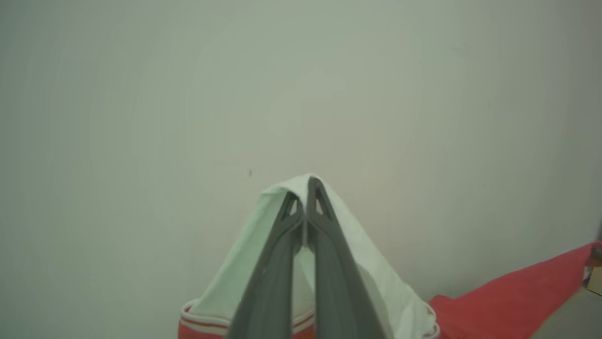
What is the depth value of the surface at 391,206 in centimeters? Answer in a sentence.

I'd say 50.4 cm.

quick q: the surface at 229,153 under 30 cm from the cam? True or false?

False

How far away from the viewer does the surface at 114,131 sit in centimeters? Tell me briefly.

Depth: 32.3 cm.

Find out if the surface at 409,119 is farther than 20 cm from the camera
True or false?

True

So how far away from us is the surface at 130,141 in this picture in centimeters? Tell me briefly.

33.3 cm, roughly.

